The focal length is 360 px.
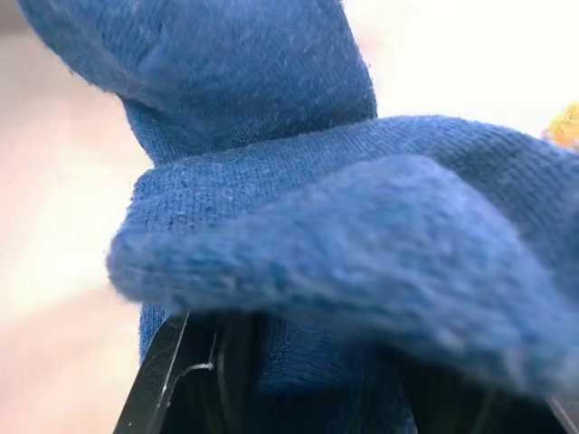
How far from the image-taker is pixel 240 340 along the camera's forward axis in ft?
0.232

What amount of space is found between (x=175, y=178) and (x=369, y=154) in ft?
0.124

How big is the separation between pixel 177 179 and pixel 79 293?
0.175 feet

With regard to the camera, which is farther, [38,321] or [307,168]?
[38,321]

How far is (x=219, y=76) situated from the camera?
68mm

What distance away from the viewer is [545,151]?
0.198 feet

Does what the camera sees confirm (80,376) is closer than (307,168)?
No

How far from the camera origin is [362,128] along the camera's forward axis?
0.069 m

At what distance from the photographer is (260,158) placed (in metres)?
0.071

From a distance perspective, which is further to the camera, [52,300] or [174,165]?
[52,300]

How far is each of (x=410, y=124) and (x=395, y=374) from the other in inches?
2.11

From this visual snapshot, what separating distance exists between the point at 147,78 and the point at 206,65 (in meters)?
0.012

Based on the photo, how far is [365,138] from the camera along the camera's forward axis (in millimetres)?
68

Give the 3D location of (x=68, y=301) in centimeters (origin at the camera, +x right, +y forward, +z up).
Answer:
(-5.9, 9.6, -2.3)

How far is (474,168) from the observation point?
0.206ft

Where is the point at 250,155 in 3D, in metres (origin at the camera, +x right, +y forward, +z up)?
(-0.007, 0.072, 0.012)

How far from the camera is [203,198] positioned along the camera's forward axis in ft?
0.219

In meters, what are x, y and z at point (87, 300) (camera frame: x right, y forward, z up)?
(-0.054, 0.097, -0.023)

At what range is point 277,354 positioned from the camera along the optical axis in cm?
8.0

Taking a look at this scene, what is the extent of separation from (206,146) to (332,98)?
0.029m
